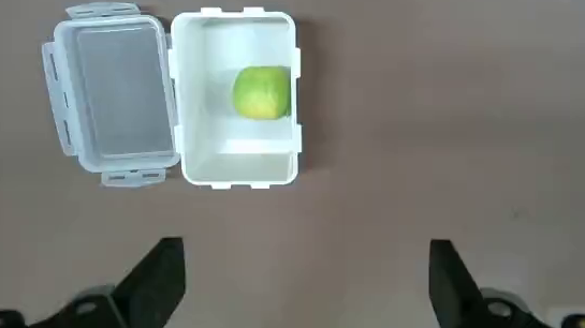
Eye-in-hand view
Query: How far left or right of the fingertips is the green apple?
[a] 86 mm to the left [b] 86 mm to the right
Result: a
Query: how far is the hand from the white plastic box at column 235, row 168 at the finger tips
[a] 104 mm [b] 445 mm [c] 215 mm [d] 50 mm
Result: b
Query: find the forward offset of the green apple from the fingertips along the approach axis
[a] 381 mm [b] 693 mm
Result: a
